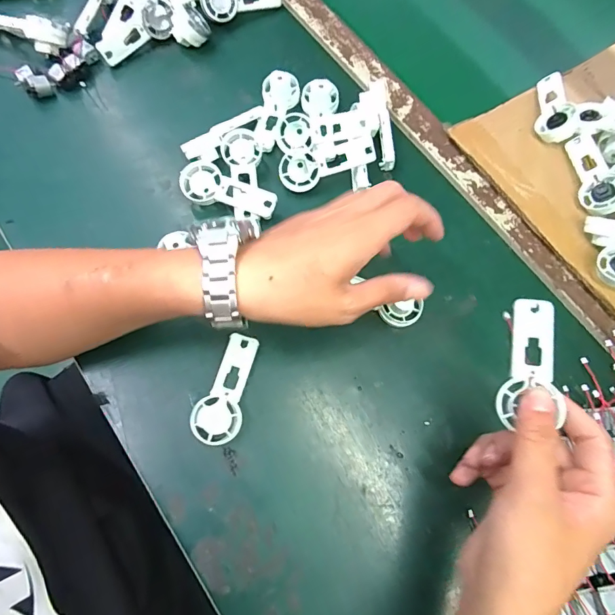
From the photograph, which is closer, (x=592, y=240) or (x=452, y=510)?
(x=452, y=510)

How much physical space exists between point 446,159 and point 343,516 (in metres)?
0.365

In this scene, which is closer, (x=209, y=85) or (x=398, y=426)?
(x=398, y=426)

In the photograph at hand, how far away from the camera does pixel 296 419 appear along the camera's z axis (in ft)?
1.193

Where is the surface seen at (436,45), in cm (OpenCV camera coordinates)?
(18.3, -37.2, 60.1)

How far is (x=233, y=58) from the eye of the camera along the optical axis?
491 mm

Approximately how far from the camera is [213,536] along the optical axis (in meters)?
0.333

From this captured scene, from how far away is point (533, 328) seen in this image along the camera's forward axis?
0.958 feet

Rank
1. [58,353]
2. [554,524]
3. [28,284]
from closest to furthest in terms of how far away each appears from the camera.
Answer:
[554,524], [28,284], [58,353]

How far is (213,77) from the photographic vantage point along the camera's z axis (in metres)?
0.481

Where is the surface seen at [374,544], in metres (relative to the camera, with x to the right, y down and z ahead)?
(0.053, 0.187, 0.334)

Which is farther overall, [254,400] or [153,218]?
[153,218]

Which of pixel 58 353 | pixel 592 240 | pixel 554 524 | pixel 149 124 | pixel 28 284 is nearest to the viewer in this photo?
pixel 554 524

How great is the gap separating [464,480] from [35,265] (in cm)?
34.5

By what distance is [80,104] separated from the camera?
46.4 centimetres

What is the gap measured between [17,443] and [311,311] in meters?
0.260

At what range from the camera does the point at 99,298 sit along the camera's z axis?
11.54 inches

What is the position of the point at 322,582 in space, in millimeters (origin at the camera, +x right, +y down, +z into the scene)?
(11, 211, 324)

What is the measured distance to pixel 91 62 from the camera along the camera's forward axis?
470mm

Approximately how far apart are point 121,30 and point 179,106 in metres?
0.106

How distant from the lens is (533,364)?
0.932 feet

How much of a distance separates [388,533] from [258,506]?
0.106 meters

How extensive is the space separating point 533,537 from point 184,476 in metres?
0.251
